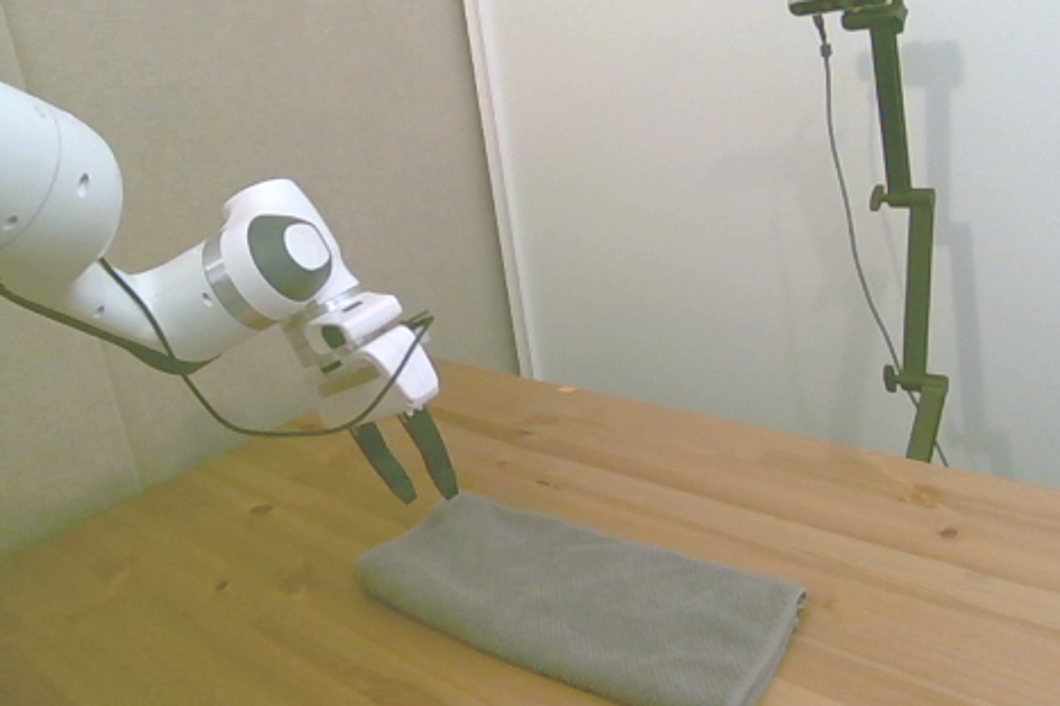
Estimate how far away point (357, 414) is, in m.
0.92
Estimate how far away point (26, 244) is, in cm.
56.4
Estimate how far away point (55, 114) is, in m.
0.58
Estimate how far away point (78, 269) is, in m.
0.62
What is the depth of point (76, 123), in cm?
59.6
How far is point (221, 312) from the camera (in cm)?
78.1
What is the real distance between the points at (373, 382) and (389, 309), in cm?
7.3
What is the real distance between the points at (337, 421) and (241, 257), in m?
0.26
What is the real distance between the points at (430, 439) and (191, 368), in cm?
23.0
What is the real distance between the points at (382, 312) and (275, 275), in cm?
11.4
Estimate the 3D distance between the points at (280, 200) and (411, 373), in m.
0.21
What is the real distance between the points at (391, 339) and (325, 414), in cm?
18.2
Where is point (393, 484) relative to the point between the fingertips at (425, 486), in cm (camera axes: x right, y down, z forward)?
-3.7, 0.3, 2.2
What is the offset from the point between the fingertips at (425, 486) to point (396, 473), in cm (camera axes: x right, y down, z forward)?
-3.5, -0.7, 2.8
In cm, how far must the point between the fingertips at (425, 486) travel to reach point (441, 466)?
5.4
